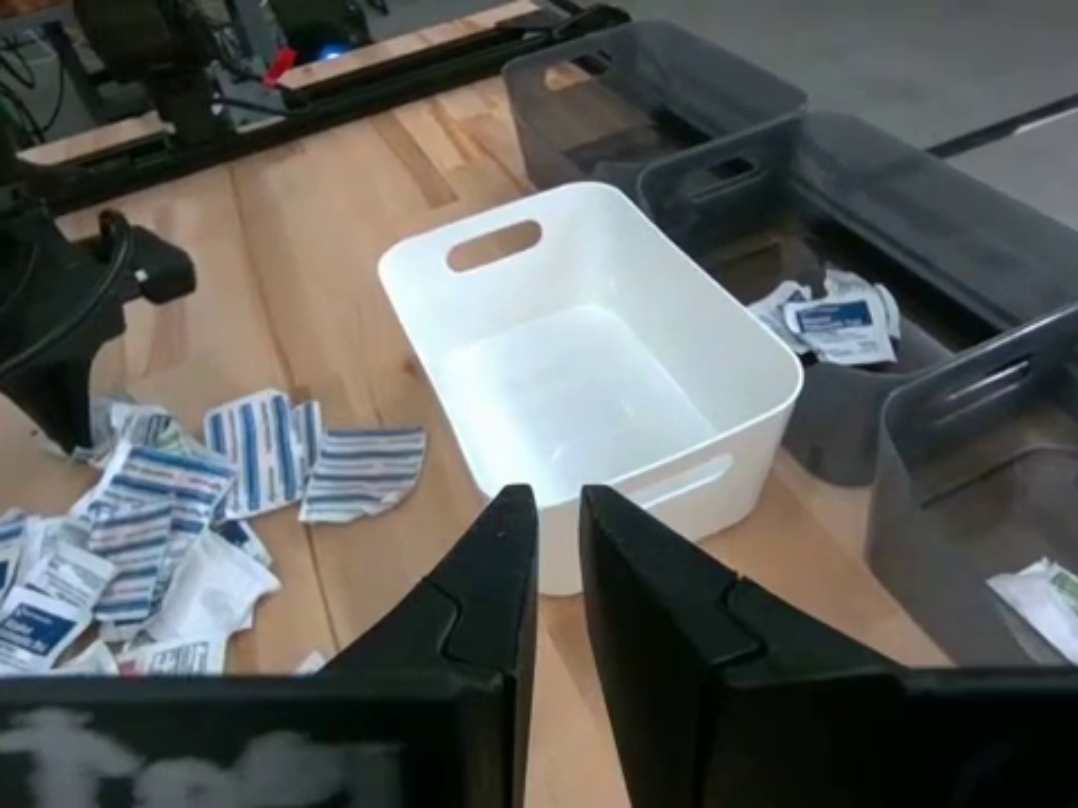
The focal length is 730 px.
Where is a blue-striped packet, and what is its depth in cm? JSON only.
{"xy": [369, 458], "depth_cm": 39.1}
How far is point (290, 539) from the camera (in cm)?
36.3
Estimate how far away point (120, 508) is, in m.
0.383
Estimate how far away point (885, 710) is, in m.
0.037
